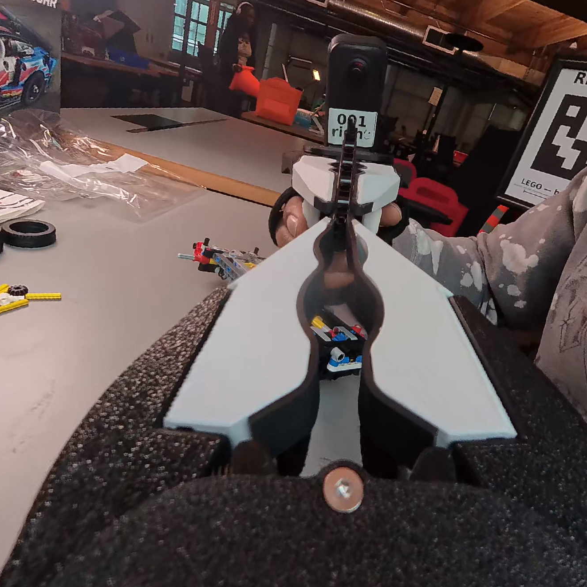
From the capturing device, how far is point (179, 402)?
0.07 metres

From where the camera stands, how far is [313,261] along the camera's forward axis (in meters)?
0.11

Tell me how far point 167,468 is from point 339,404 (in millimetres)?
257

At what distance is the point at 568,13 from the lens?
284.4 centimetres

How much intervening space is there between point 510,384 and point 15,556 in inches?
3.27

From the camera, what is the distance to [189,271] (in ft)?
1.42

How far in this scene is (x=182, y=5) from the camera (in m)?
4.46

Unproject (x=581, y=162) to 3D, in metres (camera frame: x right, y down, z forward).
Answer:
(0.560, -0.255, 0.605)

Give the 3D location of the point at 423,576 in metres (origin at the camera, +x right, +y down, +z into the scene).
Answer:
(0.016, 0.034, 0.045)

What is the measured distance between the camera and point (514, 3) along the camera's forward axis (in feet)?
13.76

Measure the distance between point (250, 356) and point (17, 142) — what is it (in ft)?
2.03

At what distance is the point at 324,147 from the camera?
0.918ft

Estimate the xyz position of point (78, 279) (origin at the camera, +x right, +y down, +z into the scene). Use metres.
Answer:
(-0.201, -0.016, 0.374)

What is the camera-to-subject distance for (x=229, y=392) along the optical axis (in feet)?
0.24

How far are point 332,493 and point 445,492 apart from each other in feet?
0.05

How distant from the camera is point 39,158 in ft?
1.74

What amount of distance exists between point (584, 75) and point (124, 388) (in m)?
0.89

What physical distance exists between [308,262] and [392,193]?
112 mm
